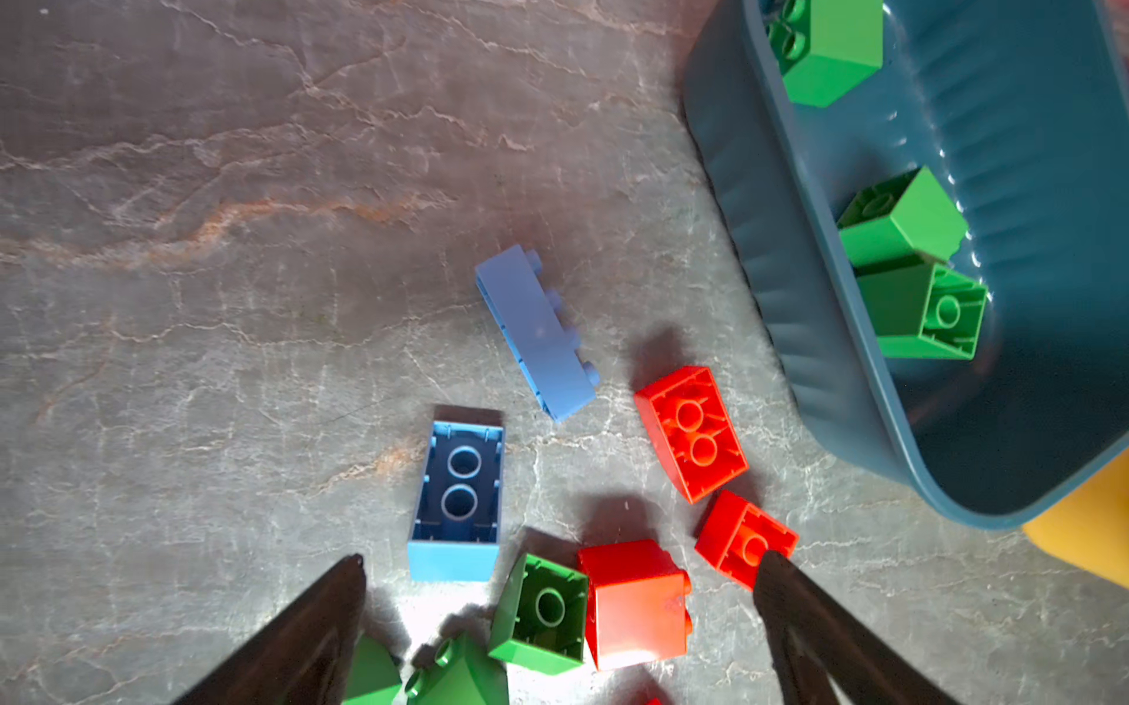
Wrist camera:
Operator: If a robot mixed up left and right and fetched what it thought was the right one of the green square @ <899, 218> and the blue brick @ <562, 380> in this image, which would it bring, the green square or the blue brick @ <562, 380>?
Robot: the blue brick
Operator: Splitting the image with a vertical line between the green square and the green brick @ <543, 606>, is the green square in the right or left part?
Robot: right
